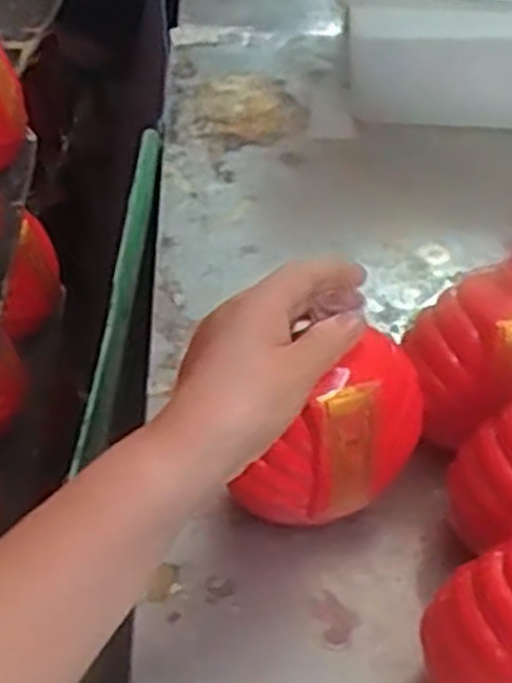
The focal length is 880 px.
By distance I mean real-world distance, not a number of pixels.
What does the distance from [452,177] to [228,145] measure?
229mm

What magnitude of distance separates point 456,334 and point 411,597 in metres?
0.171

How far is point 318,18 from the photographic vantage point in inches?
48.77

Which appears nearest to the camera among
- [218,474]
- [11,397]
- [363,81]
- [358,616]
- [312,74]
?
[218,474]

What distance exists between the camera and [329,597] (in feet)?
1.789

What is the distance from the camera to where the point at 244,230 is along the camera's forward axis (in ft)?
2.777

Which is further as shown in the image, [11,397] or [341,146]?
[341,146]

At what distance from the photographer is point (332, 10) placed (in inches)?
48.94

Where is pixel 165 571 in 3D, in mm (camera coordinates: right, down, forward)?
(-57, 145, 543)

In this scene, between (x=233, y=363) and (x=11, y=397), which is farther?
(x=11, y=397)

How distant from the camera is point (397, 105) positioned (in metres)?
0.980

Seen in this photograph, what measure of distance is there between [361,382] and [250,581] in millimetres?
147

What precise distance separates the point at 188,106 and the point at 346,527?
55.0 centimetres

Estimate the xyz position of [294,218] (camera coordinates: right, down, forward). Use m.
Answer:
(0.036, -0.114, 0.854)

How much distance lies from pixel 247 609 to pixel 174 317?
0.276m

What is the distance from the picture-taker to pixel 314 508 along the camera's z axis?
1.797 feet

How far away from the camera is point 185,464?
0.425m

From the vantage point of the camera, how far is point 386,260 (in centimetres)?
80.5

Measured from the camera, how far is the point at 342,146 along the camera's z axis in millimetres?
958

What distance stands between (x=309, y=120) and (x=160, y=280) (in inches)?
13.02

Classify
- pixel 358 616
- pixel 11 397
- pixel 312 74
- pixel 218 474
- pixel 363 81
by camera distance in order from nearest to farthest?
pixel 218 474 < pixel 358 616 < pixel 11 397 < pixel 363 81 < pixel 312 74

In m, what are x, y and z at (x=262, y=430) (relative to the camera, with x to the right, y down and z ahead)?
(0.003, 0.045, 0.434)

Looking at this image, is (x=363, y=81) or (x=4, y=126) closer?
(x=4, y=126)
